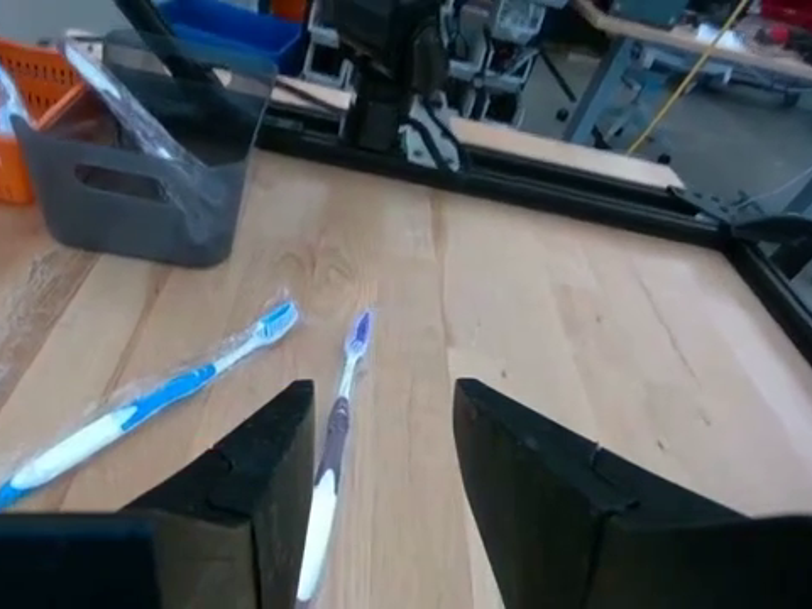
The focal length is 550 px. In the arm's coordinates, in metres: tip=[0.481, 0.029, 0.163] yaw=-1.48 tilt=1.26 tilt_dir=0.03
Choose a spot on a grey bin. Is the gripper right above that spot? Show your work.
Grey bin: pixel (149, 170)
Spot straight below the gripper: below the picture
Error right in the picture ≈ -0.104 m
Error up in the picture ≈ 0.218 m
Picture right, in the arm's axes = (cos(yaw), sin(yaw)) = (cos(-1.48), sin(-1.48)) = (0.091, -0.996)
Picture up, in the arm's axes = (-sin(yaw), cos(yaw)) = (0.996, 0.091)
Move = error right · picture right + error up · picture up = -0.104 · (0.091, -0.996) + 0.218 · (0.996, 0.091) = (0.208, 0.123) m
New position = tip + move = (0.481, 0.029) + (0.208, 0.123) = (0.689, 0.152) m
Length of the move = √(0.208² + 0.123²) = 0.242 m
Lined up (within 0.02 m)? 0.242 ≥ 0.02, so no
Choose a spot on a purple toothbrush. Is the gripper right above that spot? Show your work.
Purple toothbrush: pixel (335, 425)
Spot straight below the gripper: below the picture
Error right in the picture ≈ 0.019 m
Error up in the picture ≈ 0.118 m
Picture right, in the arm's axes = (cos(yaw), sin(yaw)) = (cos(-1.48), sin(-1.48)) = (0.091, -0.996)
Picture up, in the arm's axes = (-sin(yaw), cos(yaw)) = (0.996, 0.091)
Move = error right · picture right + error up · picture up = 0.019 · (0.091, -0.996) + 0.118 · (0.996, 0.091) = (0.119, -0.008) m
New position = tip + move = (0.481, 0.029) + (0.119, -0.008) = (0.600, 0.021) m
Length of the move = √(0.119² + (-0.008)²) = 0.119 m
Lined up (within 0.02 m)? 0.119 ≥ 0.02, so no
